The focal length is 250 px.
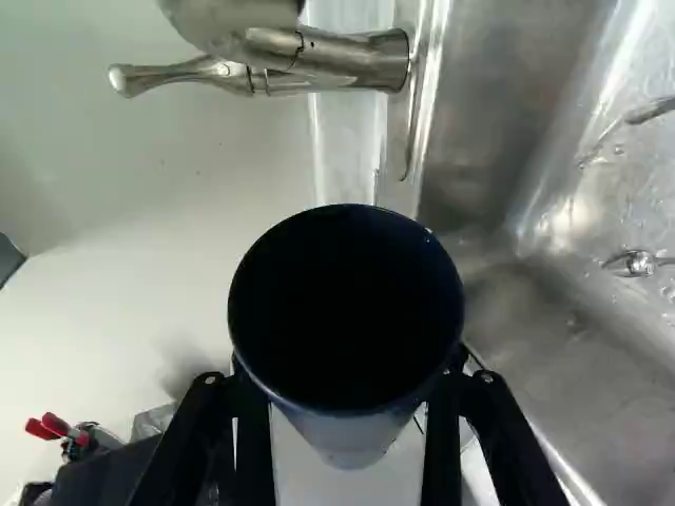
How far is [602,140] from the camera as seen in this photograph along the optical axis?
28.5 centimetres

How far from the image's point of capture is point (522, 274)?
0.372 m

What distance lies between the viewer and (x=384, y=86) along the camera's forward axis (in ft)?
0.885

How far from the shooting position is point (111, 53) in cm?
26.1

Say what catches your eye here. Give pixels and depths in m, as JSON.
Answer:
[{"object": "cup", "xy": [345, 300], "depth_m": 0.157}, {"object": "tap", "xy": [369, 60], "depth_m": 0.236}]

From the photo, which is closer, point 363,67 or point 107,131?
point 363,67

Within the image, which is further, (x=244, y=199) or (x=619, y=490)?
(x=244, y=199)

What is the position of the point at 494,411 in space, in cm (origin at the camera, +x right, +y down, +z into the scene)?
(6.1, 6.2, 10.5)

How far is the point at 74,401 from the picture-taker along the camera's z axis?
515 mm

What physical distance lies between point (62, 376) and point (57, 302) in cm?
20.0

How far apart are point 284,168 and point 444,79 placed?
0.250m

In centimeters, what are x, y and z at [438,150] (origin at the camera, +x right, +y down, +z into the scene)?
(10.7, -13.4, 29.5)

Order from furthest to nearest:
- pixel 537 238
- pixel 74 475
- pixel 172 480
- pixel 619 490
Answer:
1. pixel 74 475
2. pixel 537 238
3. pixel 619 490
4. pixel 172 480

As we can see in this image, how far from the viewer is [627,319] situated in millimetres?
294

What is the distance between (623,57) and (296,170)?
409mm

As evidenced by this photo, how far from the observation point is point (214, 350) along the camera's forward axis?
582 mm

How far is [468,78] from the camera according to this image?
254mm

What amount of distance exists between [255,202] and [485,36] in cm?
35.6
